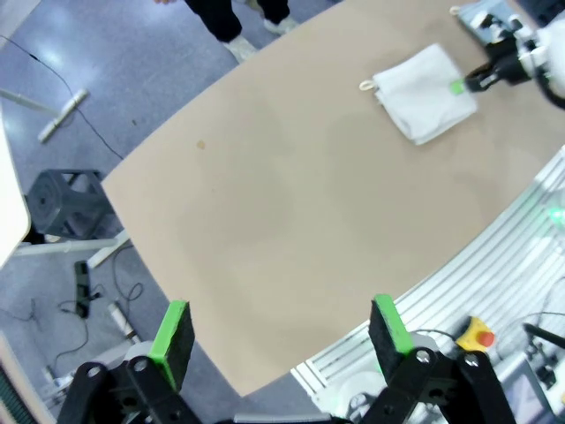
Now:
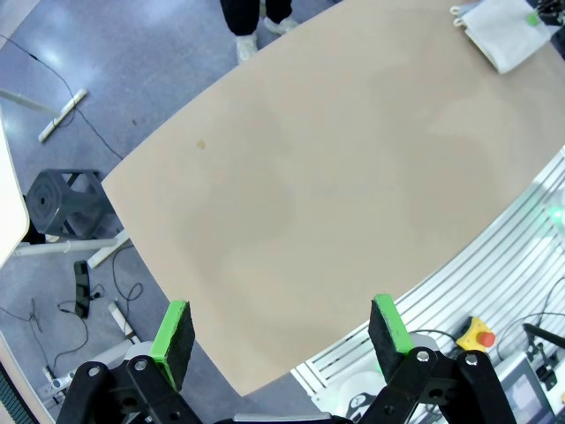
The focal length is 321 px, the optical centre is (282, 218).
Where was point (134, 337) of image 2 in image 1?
[135, 337]
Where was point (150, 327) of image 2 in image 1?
[150, 327]
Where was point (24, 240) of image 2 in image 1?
[25, 240]
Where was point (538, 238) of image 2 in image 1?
[537, 237]
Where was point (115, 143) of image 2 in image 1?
[115, 143]
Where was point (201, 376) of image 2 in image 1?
[201, 376]
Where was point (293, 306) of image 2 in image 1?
[293, 305]
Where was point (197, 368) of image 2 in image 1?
[197, 368]
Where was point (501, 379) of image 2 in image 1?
[501, 379]
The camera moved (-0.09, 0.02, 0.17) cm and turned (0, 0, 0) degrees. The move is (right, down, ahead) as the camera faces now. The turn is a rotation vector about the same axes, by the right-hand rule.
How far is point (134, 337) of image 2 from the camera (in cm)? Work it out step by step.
In image 1: (135, 337)
Lens distortion: too large to triangulate
Estimated depth ≈ 159.2 cm
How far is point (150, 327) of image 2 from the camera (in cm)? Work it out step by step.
In image 1: (150, 327)
Lens distortion: too large to triangulate
Estimated depth ≈ 161.5 cm
